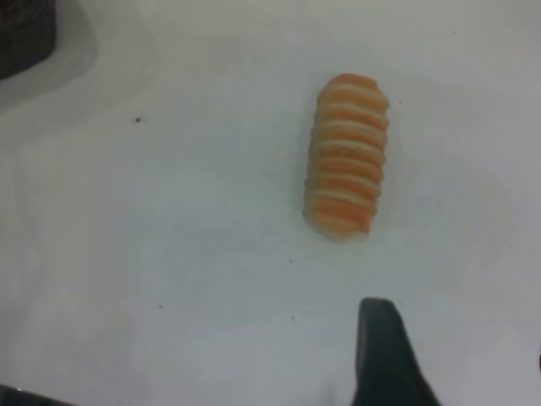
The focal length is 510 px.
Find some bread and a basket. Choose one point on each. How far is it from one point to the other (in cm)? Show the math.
Bread: pixel (344, 179), depth ≈ 40.5 cm
Basket: pixel (27, 20), depth ≈ 45.1 cm
Offset across the image ≈ 30.4 cm
Depth offset = 45.1 − 40.5 = 4.6 cm
Total distance = √(offset across the image² + depth offset²) = √(30.4² + 4.6²) = 30.7 cm
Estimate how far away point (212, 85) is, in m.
0.48
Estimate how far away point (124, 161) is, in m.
0.46
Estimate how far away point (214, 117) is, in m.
0.47
